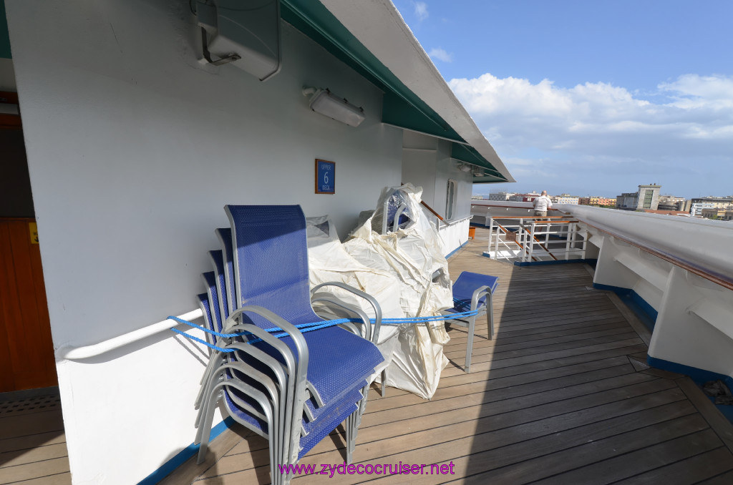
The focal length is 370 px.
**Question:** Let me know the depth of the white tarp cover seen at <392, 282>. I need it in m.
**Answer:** 2.08

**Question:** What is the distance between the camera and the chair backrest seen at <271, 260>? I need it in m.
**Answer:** 1.68

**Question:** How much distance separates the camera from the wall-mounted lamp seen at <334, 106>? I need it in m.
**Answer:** 2.46

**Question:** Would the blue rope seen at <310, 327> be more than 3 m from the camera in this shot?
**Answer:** No

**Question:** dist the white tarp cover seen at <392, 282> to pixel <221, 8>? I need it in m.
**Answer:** 1.50

